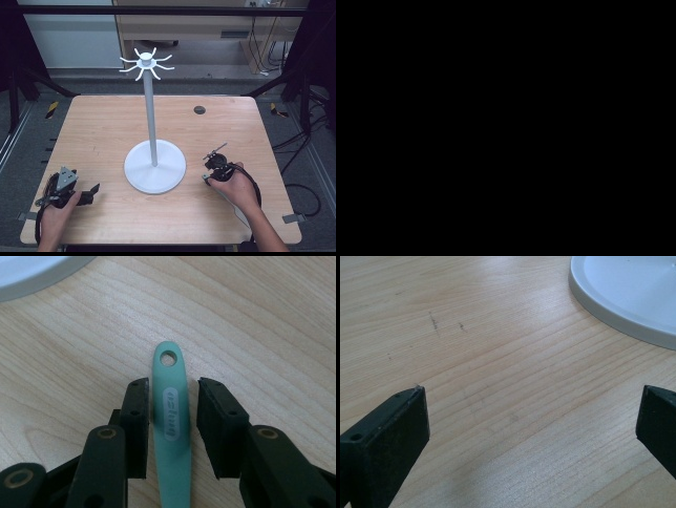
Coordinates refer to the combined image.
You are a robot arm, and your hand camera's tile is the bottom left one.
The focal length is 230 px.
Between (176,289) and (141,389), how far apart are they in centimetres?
6.3

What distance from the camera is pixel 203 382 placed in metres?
0.09

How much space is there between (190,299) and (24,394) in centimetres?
9.8

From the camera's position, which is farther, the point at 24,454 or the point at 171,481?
the point at 24,454

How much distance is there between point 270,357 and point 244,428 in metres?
0.06

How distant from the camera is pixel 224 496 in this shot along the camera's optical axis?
11.5 cm

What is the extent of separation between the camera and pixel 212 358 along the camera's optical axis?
0.386 feet

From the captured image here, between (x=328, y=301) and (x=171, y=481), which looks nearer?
(x=171, y=481)

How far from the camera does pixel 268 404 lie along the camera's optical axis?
0.12 meters

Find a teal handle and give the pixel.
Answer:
[171, 424]

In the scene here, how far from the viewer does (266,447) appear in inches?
2.50

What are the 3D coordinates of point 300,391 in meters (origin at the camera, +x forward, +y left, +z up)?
(0.119, -0.067, -0.005)

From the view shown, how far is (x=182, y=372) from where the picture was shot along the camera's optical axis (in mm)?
98

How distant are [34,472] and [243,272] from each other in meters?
0.13

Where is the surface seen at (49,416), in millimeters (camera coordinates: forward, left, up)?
(113, 60, -17)

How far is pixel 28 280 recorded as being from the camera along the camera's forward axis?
0.11 metres

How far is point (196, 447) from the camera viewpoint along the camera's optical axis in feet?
0.37
